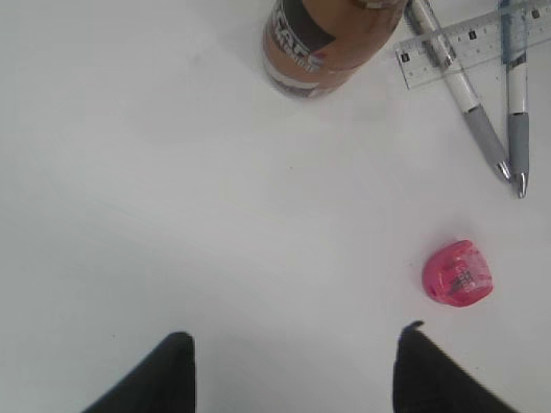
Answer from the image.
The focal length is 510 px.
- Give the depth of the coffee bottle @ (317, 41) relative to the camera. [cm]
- Roughly 23.9 centimeters
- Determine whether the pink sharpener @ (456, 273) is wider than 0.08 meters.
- Nope
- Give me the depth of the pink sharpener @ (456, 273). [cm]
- Roughly 32.4 centimeters
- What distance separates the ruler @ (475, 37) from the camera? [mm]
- Roughly 337 millimeters
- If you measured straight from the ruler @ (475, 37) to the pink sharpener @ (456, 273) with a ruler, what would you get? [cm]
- Roughly 15.5 centimeters
